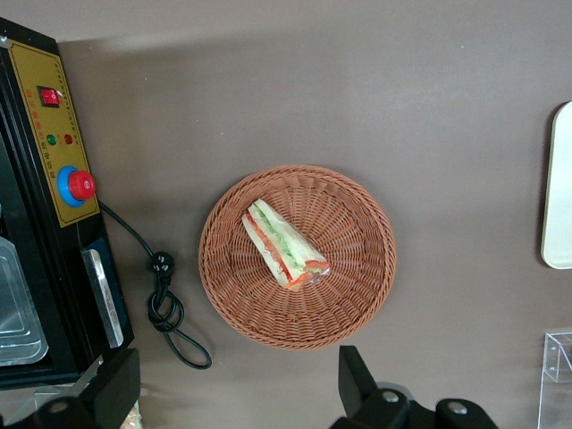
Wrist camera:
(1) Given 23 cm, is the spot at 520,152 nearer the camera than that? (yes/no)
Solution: no
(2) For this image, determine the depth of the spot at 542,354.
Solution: 60.1 cm, roughly.
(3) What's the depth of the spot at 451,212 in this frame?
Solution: Somewhere near 55.4 cm.
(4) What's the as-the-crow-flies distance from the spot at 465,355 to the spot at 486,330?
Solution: Approximately 5.8 cm.
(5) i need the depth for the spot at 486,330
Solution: It's 59.4 cm away.
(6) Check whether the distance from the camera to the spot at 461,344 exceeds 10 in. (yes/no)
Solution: yes
